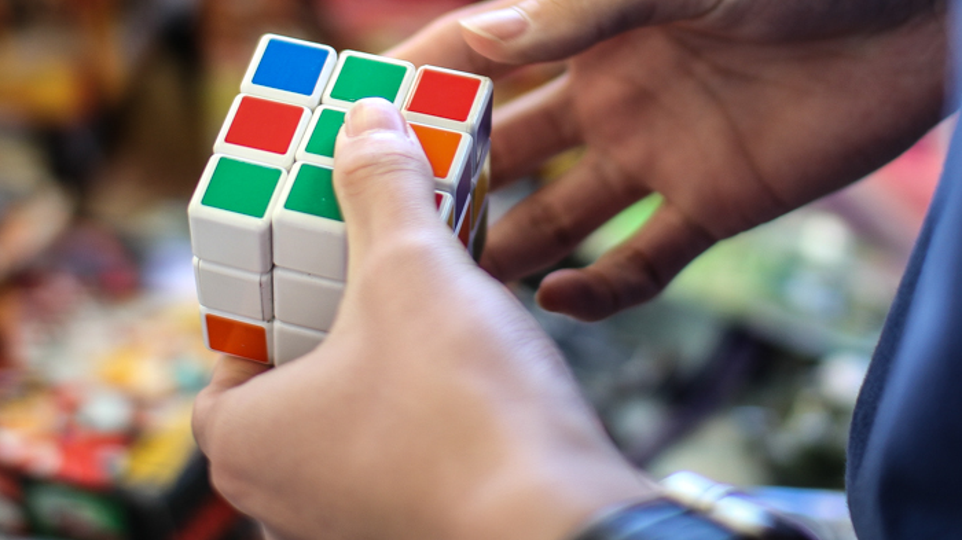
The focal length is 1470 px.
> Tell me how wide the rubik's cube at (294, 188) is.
~0.067 meters
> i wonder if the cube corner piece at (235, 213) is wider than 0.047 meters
no
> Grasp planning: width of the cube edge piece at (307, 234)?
~0.017 meters
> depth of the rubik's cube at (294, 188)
~0.336 meters
